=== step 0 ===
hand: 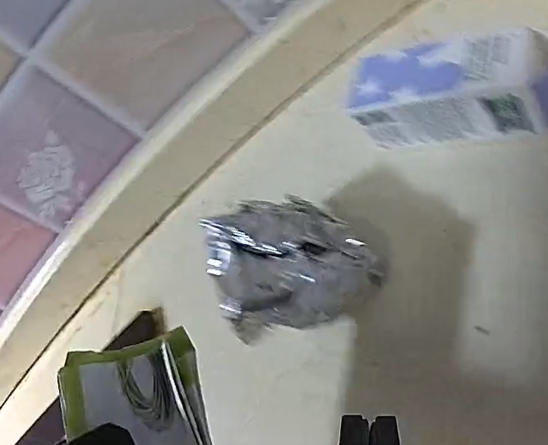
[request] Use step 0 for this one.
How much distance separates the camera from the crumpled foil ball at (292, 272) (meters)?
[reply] About 0.198 m.
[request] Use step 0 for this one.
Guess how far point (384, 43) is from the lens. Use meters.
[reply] About 0.292 m.
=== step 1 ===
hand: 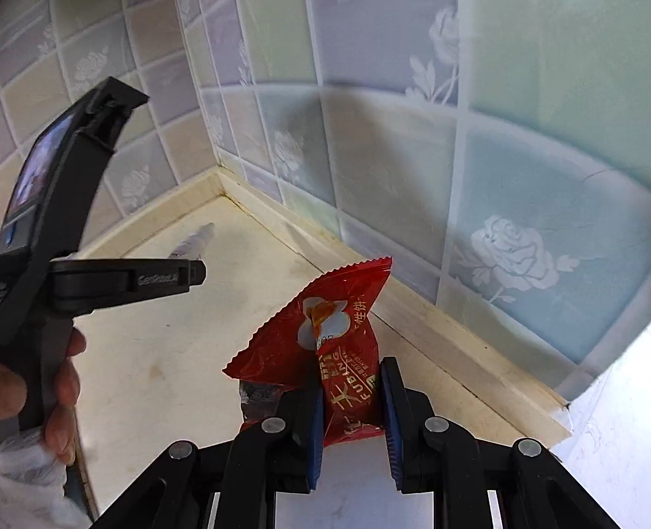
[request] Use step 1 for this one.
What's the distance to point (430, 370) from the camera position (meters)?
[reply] About 0.232 m.
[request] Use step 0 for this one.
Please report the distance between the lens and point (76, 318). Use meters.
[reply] About 0.376 m.
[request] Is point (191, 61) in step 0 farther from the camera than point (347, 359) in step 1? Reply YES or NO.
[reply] YES.
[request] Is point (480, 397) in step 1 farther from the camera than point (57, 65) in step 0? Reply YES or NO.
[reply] NO.
